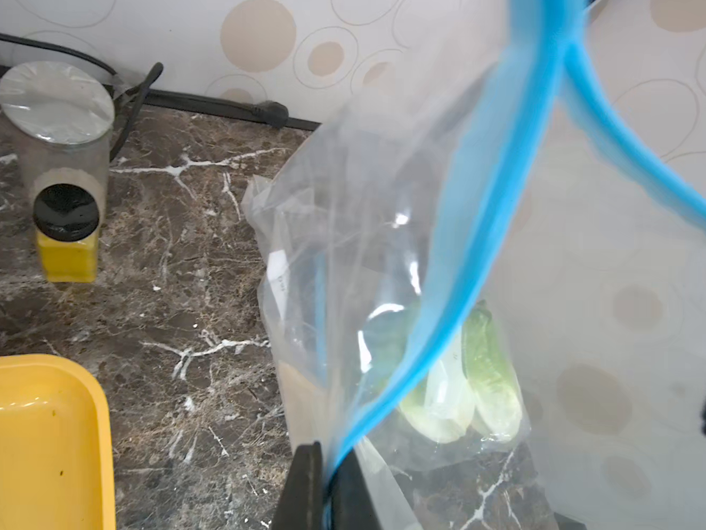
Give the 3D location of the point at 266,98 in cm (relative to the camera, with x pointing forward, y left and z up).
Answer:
(57.7, 14.5, 25.7)

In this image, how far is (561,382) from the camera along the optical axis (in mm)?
656

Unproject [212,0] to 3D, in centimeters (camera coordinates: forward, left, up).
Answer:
(41.4, 17.1, 29.9)

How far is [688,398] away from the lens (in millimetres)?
535

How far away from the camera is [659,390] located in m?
0.559

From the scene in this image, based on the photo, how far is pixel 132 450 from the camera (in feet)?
1.039

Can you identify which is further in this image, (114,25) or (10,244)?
(114,25)

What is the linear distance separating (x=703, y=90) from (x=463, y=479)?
1.899 feet

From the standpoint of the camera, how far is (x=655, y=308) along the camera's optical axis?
0.554 meters

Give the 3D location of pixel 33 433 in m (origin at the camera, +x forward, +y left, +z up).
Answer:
(0.277, 0.268, -0.132)

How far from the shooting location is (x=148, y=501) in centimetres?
31.1

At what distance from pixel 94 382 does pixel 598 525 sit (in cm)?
77.3

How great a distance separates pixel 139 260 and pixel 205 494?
0.237 meters

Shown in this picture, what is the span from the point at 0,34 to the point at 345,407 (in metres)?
0.541

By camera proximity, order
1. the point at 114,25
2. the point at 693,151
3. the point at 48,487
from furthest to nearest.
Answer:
the point at 693,151 > the point at 114,25 > the point at 48,487

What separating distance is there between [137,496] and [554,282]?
2.175ft

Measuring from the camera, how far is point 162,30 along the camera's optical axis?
0.422m

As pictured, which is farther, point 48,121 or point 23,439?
point 23,439

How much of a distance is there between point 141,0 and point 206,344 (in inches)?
14.75

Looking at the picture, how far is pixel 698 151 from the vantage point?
51.1cm

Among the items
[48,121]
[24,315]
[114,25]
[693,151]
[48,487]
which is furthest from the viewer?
[693,151]

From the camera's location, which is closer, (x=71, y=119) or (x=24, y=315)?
(x=71, y=119)

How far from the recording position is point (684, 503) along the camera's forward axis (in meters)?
0.546
